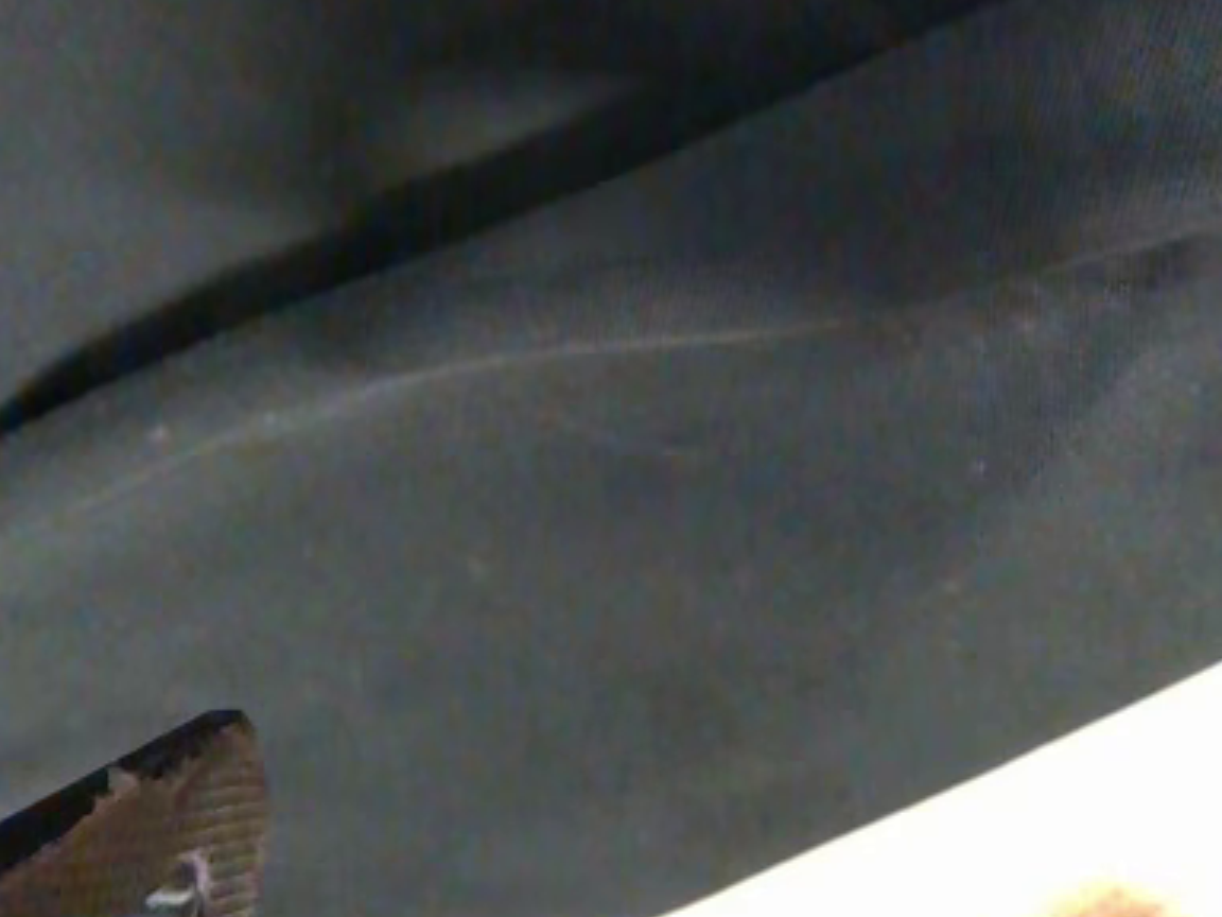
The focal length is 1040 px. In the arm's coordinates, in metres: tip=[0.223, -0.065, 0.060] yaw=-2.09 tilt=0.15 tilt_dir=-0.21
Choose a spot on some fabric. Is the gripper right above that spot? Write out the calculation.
Fabric: at (663, 517)
Going straight down, the gripper lands at: (787, 501)
Offset right in the picture ≈ -0.020 m
Offset up in the picture ≈ -0.003 m
Picture right, in the arm's axes = (cos(yaw), sin(yaw)) = (cos(-2.09), sin(-2.09)) = (-0.496, -0.868)
Picture up, in the arm's axes = (-sin(yaw), cos(yaw)) = (0.868, -0.496)
Move = offset right × picture right + offset up × picture up = -0.020 × (-0.496, -0.868) + (-0.003) × (0.868, -0.496) = (0.007, 0.019) m
Target = tip + move = (0.223, -0.065) + (0.007, 0.019) = (0.230, -0.046) m
Length of the move = √(0.007² + 0.019²) = 0.02025 m
Lined up (within 0.02 m)? 0.02025 ≥ 0.02, so no
